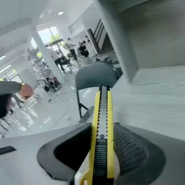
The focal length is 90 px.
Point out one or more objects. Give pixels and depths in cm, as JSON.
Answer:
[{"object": "chair", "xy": [95, 76], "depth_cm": 61.8}, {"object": "knife", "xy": [101, 143], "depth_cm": 10.4}]

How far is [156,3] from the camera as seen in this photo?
164 mm

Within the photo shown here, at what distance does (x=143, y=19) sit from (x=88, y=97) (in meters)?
1.827

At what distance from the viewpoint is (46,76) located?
3451 millimetres

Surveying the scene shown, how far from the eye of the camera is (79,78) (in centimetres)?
73.2

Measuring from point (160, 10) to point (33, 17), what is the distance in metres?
3.832

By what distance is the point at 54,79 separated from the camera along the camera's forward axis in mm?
3408

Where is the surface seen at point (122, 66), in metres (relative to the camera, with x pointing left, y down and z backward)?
(-0.105, -0.092, -0.294)

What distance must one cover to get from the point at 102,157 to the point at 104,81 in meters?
0.504

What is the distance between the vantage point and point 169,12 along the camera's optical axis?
0.521 feet

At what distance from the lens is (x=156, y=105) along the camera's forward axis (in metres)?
0.200

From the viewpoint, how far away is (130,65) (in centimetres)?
32.9

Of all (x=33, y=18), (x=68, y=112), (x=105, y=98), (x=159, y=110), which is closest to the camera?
(x=105, y=98)

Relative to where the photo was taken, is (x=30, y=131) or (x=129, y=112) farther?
(x=30, y=131)

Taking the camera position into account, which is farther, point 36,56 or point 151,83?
point 36,56

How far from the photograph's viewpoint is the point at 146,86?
10.71 inches

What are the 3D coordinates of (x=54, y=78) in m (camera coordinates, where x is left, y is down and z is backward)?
(1.533, -0.524, -3.450)

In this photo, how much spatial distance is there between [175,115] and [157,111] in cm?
4.6
